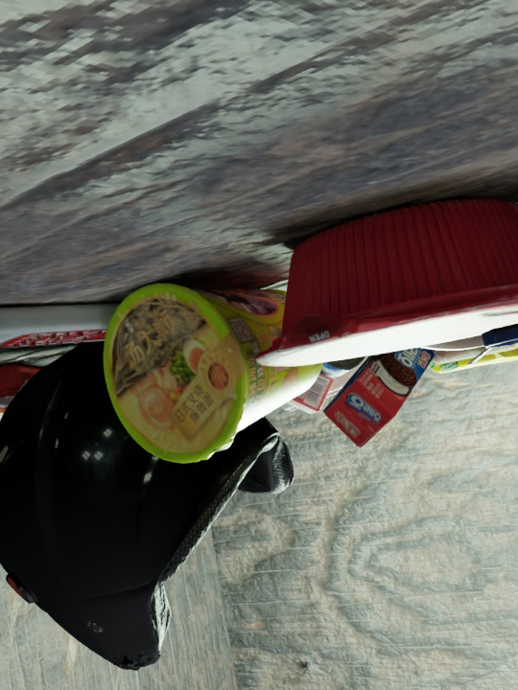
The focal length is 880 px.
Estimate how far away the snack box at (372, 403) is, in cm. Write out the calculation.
Edges: (426, 349), (347, 437)
Actual size: about 12.7 cm
Size in the image = sqrt((426 - 347)^2 + (437 - 349)^2) = 118 px
Depth = focal length * actual size / size in the image = 880 * 12.7 / 118 = 94.7 cm
